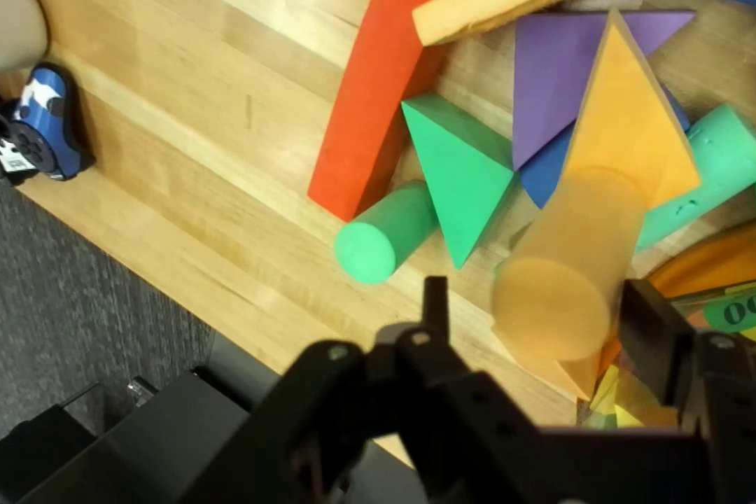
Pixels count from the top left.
**Question:** The location of the cylinder at [378, 240]: how do I move the smooth yellow-orange cylindrical block at [558, 282] there, using the camera's left/right, up/down and forward/back?
(a) right by 2.8 in, up by 0.6 in, forward by 4.8 in
(b) left by 2.8 in, up by 0.6 in, forward by 4.8 in
**Answer:** (b) left by 2.8 in, up by 0.6 in, forward by 4.8 in

**Question:** Is the smooth yellow-orange cylindrical block at [558, 282] too wide for a parallel gripper with a 1 in stroke?
(a) No
(b) Yes
**Answer:** (b) Yes

